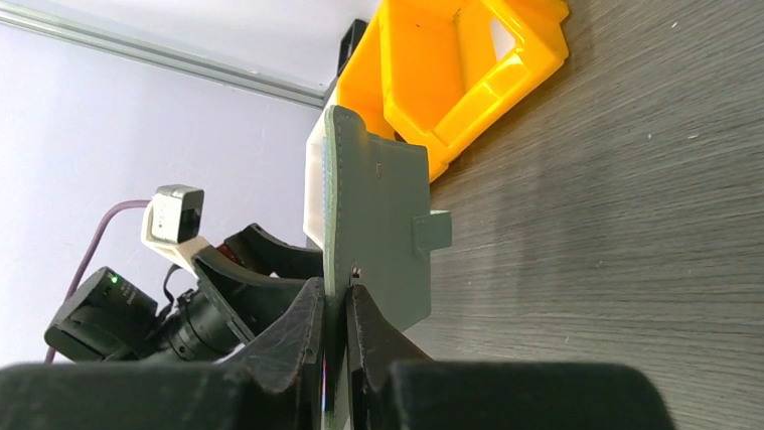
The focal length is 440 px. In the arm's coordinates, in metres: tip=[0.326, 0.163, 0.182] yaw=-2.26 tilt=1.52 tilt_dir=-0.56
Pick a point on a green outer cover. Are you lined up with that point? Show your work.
Green outer cover: at (386, 231)
Where the gripper would land if lowered vertically: (667, 349)
Offset right in the image ~ 0.001 m
Offset up in the image ~ 0.028 m
Image right, in the arm's axes = (cos(yaw), sin(yaw)) = (cos(-2.26), sin(-2.26)) = (-0.636, -0.772)
Image up, in the arm's axes = (-sin(yaw), cos(yaw)) = (0.772, -0.636)
Move = offset right * image right + offset up * image up = 0.001 * (-0.636, -0.772) + 0.028 * (0.772, -0.636) = (0.021, -0.019) m
Target = tip + move = (0.326, 0.163) + (0.021, -0.019) = (0.347, 0.144) m
Length of the move = sqrt(0.021**2 + (-0.019)**2) = 0.028 m
Lined up (within 0.02 m)? 0.028 >= 0.02, so no
